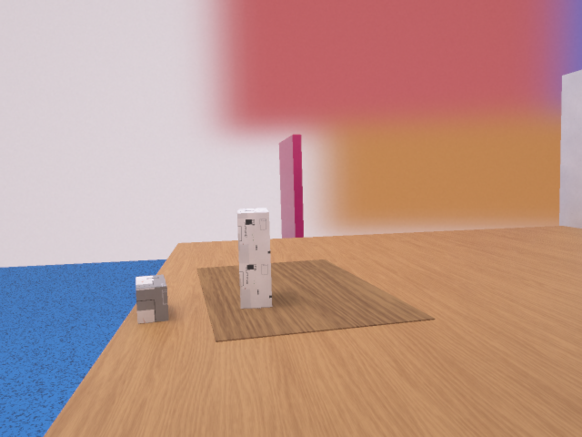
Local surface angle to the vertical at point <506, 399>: 90 degrees
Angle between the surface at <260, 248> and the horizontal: 90 degrees
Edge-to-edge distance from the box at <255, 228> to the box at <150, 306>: 9 centimeters
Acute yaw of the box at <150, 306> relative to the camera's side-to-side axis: 73 degrees
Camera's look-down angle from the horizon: 5 degrees
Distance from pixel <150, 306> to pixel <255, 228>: 16 centimeters
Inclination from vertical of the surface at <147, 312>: 0 degrees
